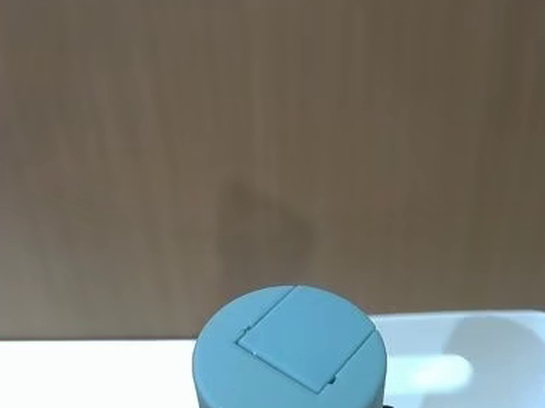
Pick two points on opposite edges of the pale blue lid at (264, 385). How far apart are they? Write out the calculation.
Physical span ≈ 4.3 cm
Endpoints: (195, 385), (383, 385)
Span in the image = 383 - 195 = 188 px
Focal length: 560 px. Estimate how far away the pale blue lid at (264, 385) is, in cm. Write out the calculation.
Depth = focal length · physical span / span in the image = 560 · 4.3 / 188 = 12.8 cm
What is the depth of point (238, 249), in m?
0.45
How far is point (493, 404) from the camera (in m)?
0.35
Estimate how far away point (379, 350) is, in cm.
13.5
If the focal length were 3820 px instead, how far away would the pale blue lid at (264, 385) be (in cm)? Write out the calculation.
Depth = focal length · physical span / span in the image = 3820 · 4.3 / 188 = 87.4 cm
